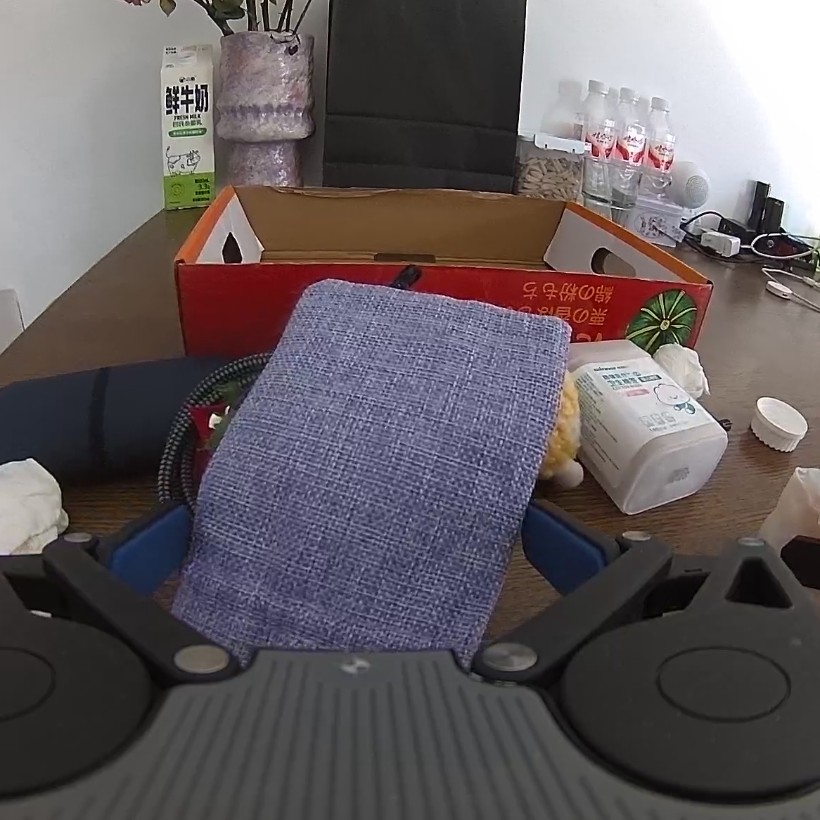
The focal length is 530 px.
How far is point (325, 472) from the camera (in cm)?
14.7
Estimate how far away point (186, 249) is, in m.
0.268
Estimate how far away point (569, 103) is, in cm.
70.6
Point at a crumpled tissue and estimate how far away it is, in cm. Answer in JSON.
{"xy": [3, 506], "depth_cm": 16.2}
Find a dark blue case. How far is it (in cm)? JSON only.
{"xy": [94, 418], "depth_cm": 21.0}
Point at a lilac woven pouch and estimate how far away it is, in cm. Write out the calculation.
Pixel: (382, 460)
Edges: (218, 448), (522, 518)
Span in the image = √((522 - 218)² + (518 - 448)²) = 312 px
Physical span ≈ 9.2 cm
Depth = focal length · physical span / span in the image = 530 · 9.2 / 312 = 15.6 cm
